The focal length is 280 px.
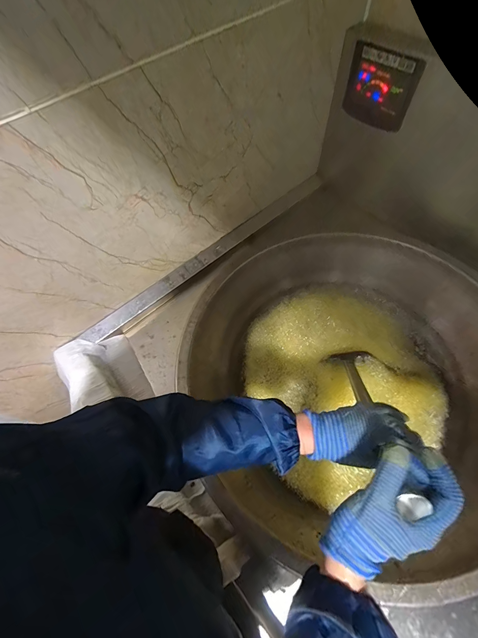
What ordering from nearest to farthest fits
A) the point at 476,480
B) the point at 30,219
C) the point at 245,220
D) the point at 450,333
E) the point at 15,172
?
the point at 15,172
the point at 30,219
the point at 476,480
the point at 450,333
the point at 245,220

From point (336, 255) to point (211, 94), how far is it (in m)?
0.437

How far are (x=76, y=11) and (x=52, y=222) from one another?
27.8cm

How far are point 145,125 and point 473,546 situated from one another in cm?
89.3

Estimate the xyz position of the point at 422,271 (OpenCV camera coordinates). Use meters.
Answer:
(0.452, -0.116, 0.699)

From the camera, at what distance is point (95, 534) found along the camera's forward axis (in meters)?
0.235

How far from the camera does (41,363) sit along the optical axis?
67.4cm

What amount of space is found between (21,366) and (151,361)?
0.930ft

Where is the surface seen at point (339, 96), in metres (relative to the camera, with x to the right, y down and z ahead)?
(0.268, -0.590, 0.754)

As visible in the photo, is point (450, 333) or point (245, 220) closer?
point (450, 333)

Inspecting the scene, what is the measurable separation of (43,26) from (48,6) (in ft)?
0.074

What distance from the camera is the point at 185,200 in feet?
2.065

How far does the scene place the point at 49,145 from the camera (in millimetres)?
408

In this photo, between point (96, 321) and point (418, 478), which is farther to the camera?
point (96, 321)

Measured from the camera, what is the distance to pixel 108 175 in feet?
1.610

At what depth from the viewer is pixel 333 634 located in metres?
0.238

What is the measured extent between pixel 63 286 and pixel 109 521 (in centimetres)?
48.3

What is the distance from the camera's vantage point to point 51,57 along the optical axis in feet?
1.282

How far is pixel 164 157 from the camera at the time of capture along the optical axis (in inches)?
20.81

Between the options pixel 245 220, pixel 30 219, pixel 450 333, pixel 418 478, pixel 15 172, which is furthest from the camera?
pixel 245 220

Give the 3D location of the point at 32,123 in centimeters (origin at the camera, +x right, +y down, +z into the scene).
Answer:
(-27.5, -26.0, 37.8)

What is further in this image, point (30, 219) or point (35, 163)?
point (30, 219)

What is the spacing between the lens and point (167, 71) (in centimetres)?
43.8
